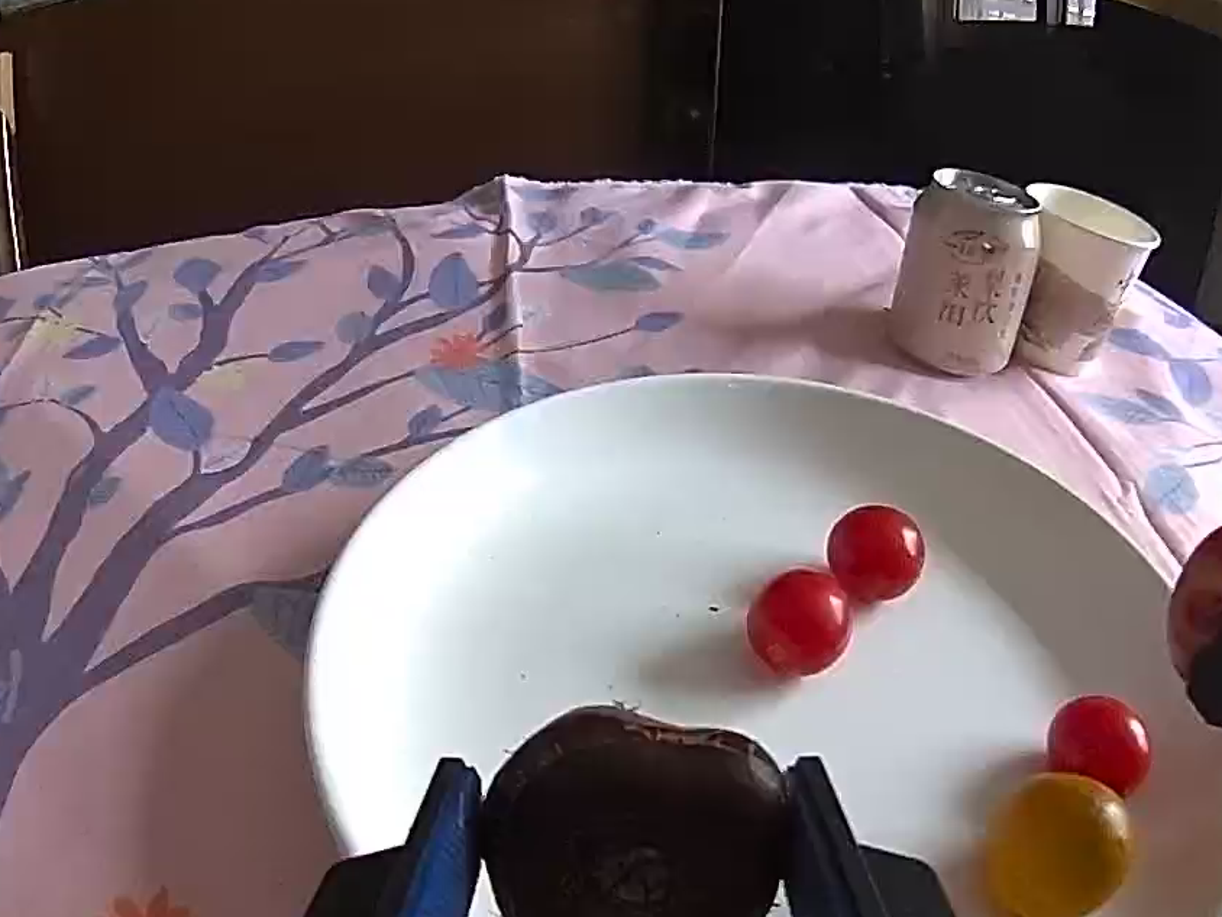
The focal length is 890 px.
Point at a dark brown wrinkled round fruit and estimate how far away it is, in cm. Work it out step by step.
Pixel: (633, 874)
Edge pixels: (485, 837), (776, 896)
Size in the image = √((776 - 485)² + (896 - 837)²) = 297 px
Physical size ≈ 3.8 cm
Distance = focal length × physical size / size in the image = 890 × 3.8 / 297 = 11.4 cm
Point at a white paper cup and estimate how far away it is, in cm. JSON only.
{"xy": [1086, 277], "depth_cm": 37.6}
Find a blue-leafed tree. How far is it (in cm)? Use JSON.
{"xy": [103, 481], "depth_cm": 30.0}
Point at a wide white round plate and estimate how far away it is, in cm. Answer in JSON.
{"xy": [582, 507], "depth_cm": 28.7}
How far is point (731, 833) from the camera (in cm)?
10.5
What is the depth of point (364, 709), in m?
0.206
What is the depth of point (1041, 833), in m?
0.179
